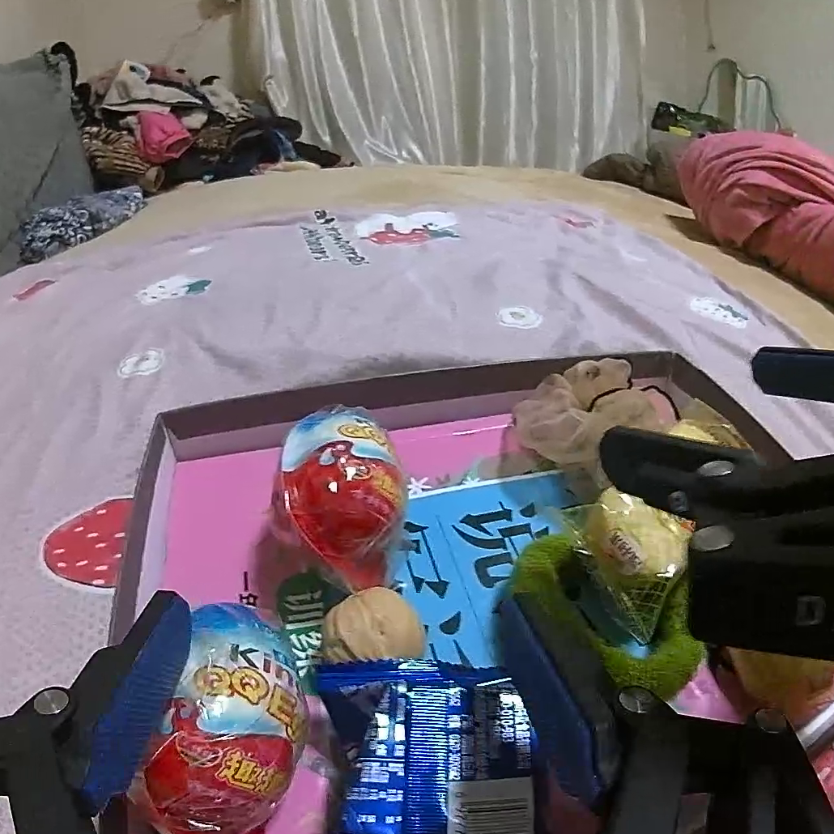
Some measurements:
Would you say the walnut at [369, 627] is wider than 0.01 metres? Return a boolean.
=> True
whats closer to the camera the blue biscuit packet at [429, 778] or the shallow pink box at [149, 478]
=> The blue biscuit packet.
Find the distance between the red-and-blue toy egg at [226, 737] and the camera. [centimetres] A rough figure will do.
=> 10 centimetres.
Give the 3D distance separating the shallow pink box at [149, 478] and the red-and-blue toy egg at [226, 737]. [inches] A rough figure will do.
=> 5 inches.
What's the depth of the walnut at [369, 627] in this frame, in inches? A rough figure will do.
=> 6 inches.
